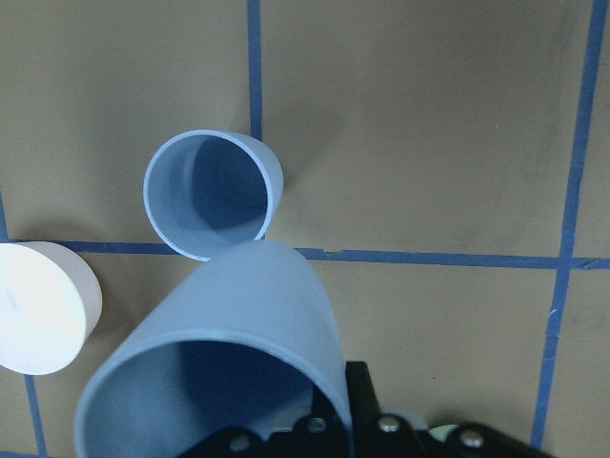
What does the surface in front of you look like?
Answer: It is a plain greyish-tan surface marked with straight blue lines.
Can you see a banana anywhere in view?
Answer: No, there is no banana in view.
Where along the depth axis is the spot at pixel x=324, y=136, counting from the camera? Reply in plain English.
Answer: It's roughly 345 millimetres from the lens.
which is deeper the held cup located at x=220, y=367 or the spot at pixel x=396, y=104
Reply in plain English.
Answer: My answer is the spot at pixel x=396, y=104.
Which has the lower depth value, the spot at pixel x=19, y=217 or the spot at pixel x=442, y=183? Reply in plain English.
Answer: The spot at pixel x=442, y=183 is closest.
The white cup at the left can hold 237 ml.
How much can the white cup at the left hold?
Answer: 237 ml
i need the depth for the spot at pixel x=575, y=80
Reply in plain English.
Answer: The depth is 313 millimetres.
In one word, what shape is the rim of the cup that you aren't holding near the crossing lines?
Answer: Round
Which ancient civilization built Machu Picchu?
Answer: The Inca civilization built Machu Picchu.
